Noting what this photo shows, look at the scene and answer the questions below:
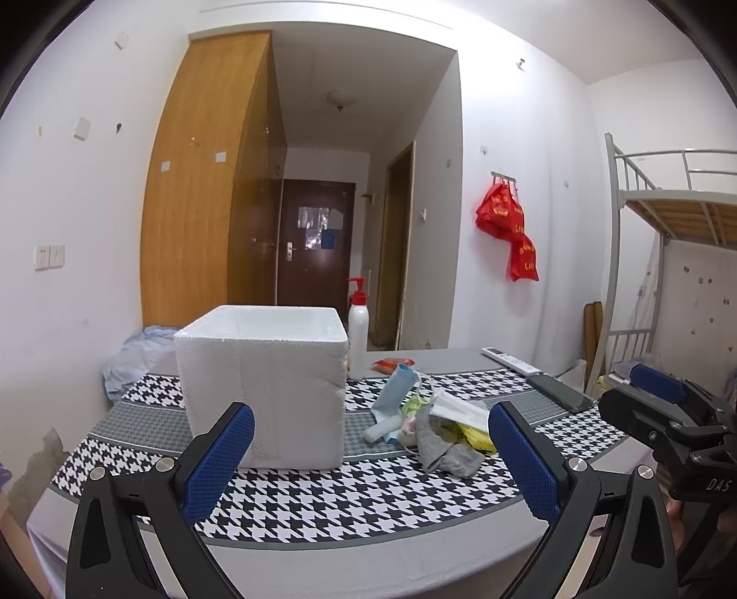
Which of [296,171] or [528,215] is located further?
[296,171]

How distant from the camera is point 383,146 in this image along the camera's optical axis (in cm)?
302.0

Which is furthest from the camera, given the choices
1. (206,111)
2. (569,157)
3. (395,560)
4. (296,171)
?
(296,171)

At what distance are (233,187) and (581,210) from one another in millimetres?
2484

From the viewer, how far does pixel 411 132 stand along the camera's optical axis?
2.17m

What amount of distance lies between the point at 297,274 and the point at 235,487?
12.726 feet

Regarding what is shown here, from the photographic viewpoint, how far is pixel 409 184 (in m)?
2.24

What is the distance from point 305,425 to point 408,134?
8.885 ft

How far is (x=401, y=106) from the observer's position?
7.277 feet

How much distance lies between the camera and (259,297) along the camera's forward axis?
8.318ft

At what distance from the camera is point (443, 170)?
1.65 m

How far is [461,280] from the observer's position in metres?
1.57

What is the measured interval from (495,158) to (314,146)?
2991mm

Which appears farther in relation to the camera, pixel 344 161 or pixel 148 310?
pixel 344 161

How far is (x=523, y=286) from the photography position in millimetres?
1686

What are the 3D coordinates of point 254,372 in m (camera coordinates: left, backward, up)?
(0.112, -0.254, -0.050)

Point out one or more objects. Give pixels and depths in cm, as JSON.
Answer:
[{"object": "grey sock", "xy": [444, 449], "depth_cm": 32.0}, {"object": "light blue pouch", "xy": [391, 392], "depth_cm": 42.4}, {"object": "white face mask", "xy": [460, 409], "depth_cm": 36.0}, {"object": "open white foam box", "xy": [263, 385], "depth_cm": 25.8}, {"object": "white pump bottle", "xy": [358, 329], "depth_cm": 53.3}]

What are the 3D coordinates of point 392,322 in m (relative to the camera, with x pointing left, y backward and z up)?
(-0.244, -3.153, -0.025)
